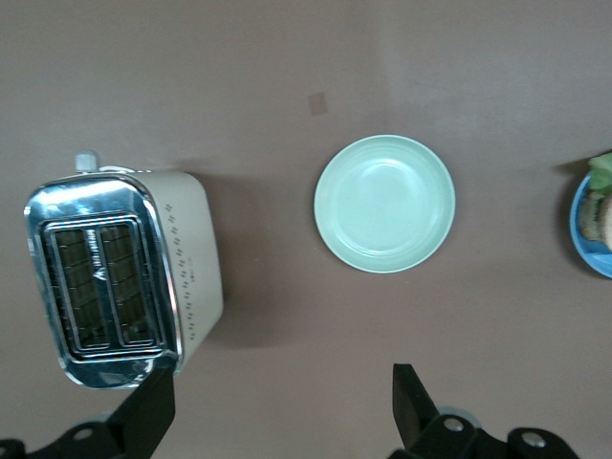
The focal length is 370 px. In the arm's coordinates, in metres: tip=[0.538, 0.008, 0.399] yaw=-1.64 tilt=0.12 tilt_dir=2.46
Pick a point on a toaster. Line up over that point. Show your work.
Toaster: pixel (121, 244)
Going straight down, the gripper lands at: (320, 226)
Gap right in the picture ~ -0.215 m
Gap up in the picture ~ 0.007 m (measured parallel to the ground, though from here the point appears below the landing spot)
Picture right, in the arm's axes = (cos(yaw), sin(yaw)) = (cos(-1.64), sin(-1.64)) = (-0.069, -0.998)
Picture up, in the arm's axes = (-sin(yaw), cos(yaw)) = (0.998, -0.069)
Move = gap right * picture right + gap up * picture up = -0.215 * (-0.069, -0.998) + 0.007 * (0.998, -0.069) = (0.022, 0.214) m
Target = tip + move = (0.538, 0.008) + (0.022, 0.214) = (0.560, 0.222) m
Length of the move = sqrt(0.022**2 + 0.214**2) = 0.215 m
Lined up already (within 0.02 m)? 0.215 >= 0.02, so no
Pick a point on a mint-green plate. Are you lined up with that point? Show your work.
Mint-green plate: pixel (385, 191)
Going straight down, the gripper lands at: (320, 226)
Gap right in the picture ~ 0.096 m
Gap up in the picture ~ 0.048 m
Picture right, in the arm's axes = (cos(yaw), sin(yaw)) = (cos(-1.64), sin(-1.64)) = (-0.069, -0.998)
Picture up, in the arm's axes = (-sin(yaw), cos(yaw)) = (0.998, -0.069)
Move = gap right * picture right + gap up * picture up = 0.096 * (-0.069, -0.998) + 0.048 * (0.998, -0.069) = (0.041, -0.099) m
Target = tip + move = (0.538, 0.008) + (0.041, -0.099) = (0.579, -0.091) m
Length of the move = sqrt(0.041**2 + (-0.099)**2) = 0.107 m
Lined up (within 0.02 m)? 0.107 >= 0.02, so no
